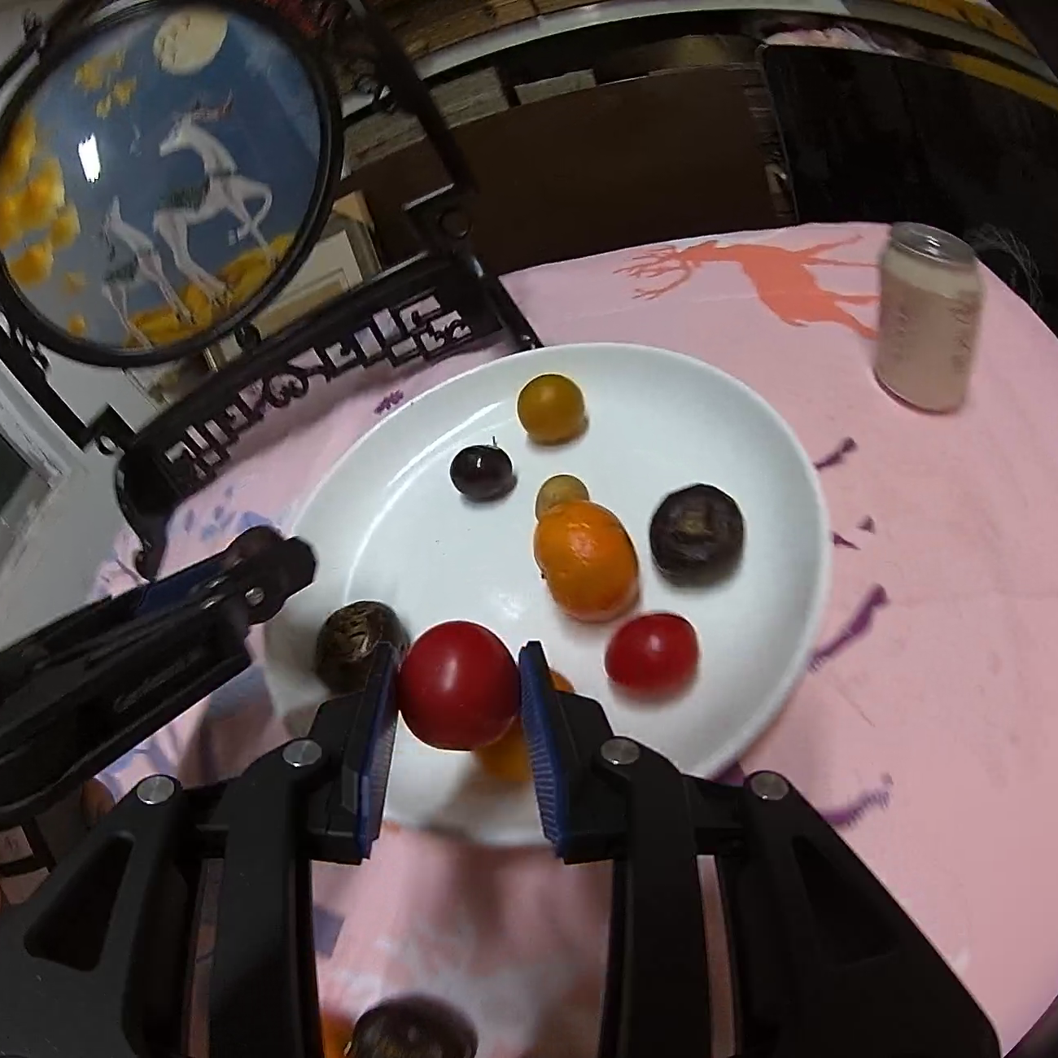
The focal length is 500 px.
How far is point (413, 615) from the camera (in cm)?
23.6
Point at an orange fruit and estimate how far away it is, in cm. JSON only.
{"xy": [507, 754], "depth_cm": 15.1}
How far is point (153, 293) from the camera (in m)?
0.294
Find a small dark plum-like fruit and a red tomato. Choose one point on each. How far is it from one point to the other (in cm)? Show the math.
Small dark plum-like fruit: pixel (483, 470), depth ≈ 24.6 cm
Red tomato: pixel (458, 684), depth ≈ 11.0 cm
Offset across the image ≈ 6.6 cm
Depth offset = 24.6 − 11.0 = 13.6 cm
Total distance = √(offset across the image² + depth offset²) = √(6.6² + 13.6²) = 15.1 cm
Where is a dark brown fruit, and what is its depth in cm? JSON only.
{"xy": [696, 534], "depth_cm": 17.4}
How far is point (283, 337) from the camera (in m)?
0.347
